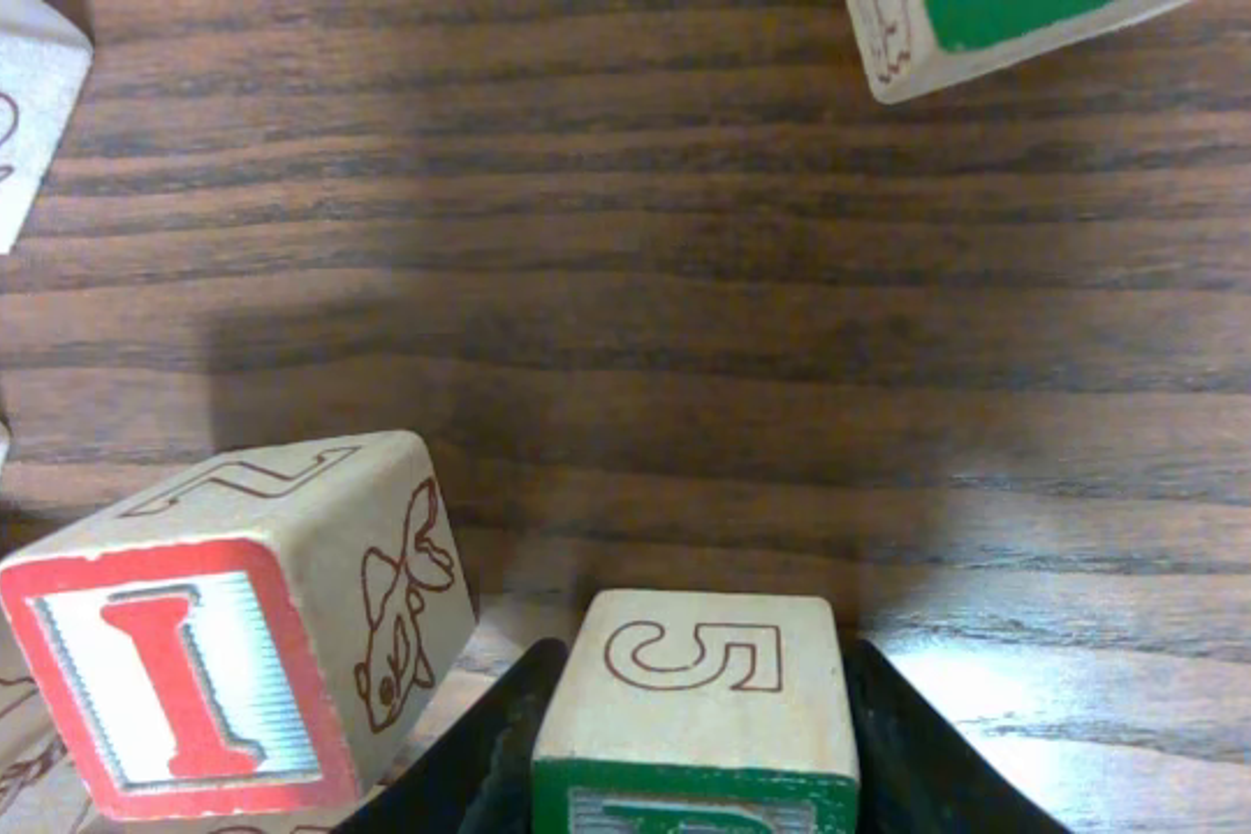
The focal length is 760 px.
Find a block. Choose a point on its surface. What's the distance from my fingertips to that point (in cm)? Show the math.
Where the fingertips would meet: at (685, 684), depth ≈ 9.5 cm
Block: at (696, 737), depth ≈ 7.1 cm
Ahead = object depth − fingertip depth = 7.1 − 9.5 = -2.4 cm
Right of the fingertips ≈ 0.1 cm
Down from the fingertips ≈ -0.4 cm
Straight-line distance = √(ahead² + right² + down²) = √((-2.4)² + 0.1² + (-0.4)²) = 2.4 cm
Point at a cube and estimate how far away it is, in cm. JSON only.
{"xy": [17, 47], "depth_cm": 7.5}
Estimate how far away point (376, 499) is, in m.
0.080
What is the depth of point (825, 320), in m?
0.084
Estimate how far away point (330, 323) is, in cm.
9.0
